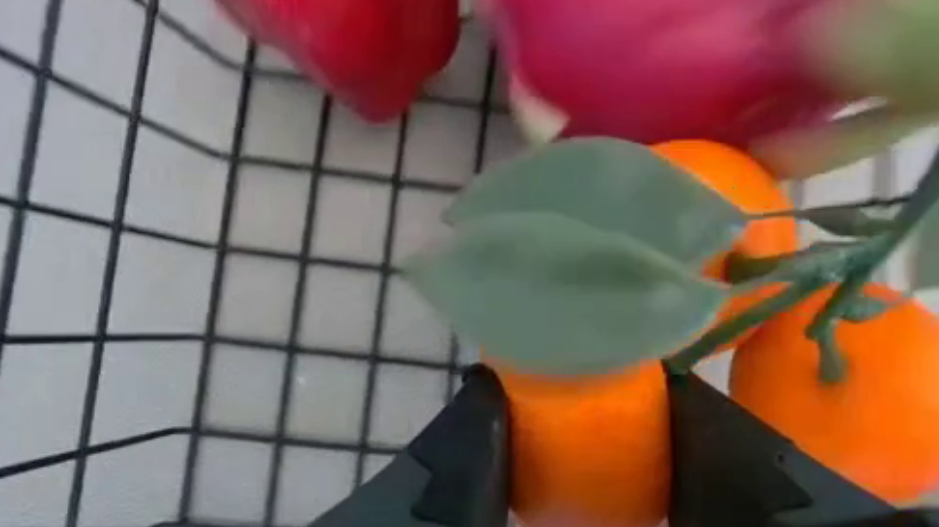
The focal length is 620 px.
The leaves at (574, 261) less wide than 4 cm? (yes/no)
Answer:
Yes.
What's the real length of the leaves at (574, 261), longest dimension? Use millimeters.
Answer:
I make the leaves at (574, 261) about 42 mm.
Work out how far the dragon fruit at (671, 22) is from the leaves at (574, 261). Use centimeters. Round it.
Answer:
They're about 6 cm apart.
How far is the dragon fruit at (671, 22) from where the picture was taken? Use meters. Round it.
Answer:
The depth is 0.12 m.
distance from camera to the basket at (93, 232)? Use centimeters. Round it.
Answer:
It's about 18 cm away.
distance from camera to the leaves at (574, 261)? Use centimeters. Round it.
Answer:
9 cm, roughly.
